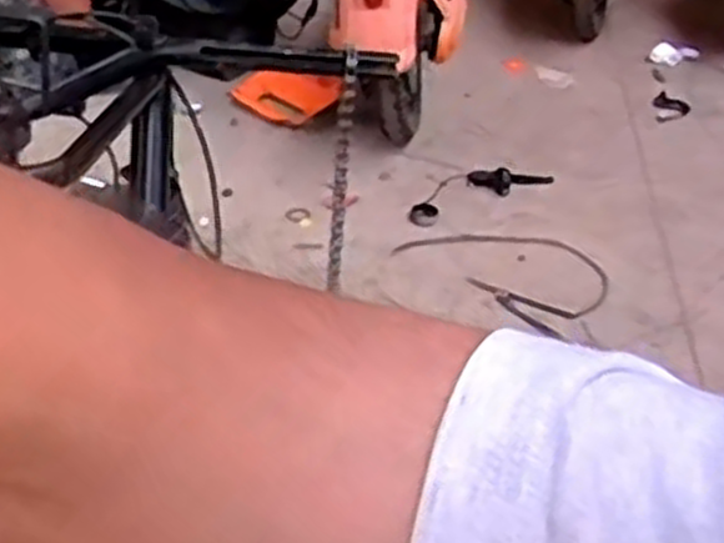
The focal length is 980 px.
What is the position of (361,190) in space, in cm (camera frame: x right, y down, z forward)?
(-0.1, -14.9, 180.0)

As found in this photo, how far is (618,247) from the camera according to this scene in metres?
1.754

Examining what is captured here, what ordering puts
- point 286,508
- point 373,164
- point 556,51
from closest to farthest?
point 286,508 < point 373,164 < point 556,51

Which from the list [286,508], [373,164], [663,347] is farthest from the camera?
[373,164]

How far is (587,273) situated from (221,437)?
1.571 m

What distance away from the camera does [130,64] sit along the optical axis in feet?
2.439

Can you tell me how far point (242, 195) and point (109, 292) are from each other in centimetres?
160.2

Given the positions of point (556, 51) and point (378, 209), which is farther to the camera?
point (556, 51)

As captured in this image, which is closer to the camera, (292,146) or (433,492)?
(433,492)

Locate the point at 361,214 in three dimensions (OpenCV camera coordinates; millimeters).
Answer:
(-1, -101, 1728)

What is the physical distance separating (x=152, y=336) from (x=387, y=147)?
185.1 centimetres

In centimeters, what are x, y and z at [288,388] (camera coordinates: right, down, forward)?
(-1.2, 2.0, 16.5)

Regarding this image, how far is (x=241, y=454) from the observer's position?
159 millimetres

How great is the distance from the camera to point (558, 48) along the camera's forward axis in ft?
8.430

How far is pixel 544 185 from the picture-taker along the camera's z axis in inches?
74.70

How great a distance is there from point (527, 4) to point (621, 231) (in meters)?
1.053

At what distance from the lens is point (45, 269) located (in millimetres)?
163

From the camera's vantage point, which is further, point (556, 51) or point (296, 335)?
point (556, 51)

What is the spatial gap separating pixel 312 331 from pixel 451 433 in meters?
0.030

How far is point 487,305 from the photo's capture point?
154.8 centimetres

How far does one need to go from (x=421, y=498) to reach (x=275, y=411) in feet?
0.092

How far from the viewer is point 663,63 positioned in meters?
2.561

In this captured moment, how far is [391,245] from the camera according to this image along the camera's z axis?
1.684m
